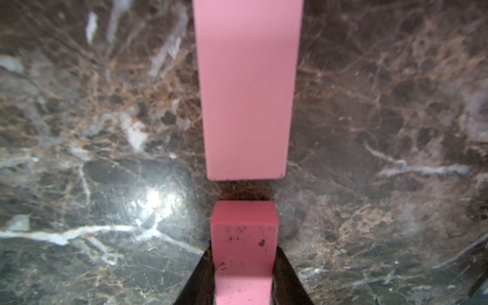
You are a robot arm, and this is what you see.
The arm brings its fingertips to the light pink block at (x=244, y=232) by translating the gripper 0.1 cm right, 2.8 cm up and 1.1 cm back.
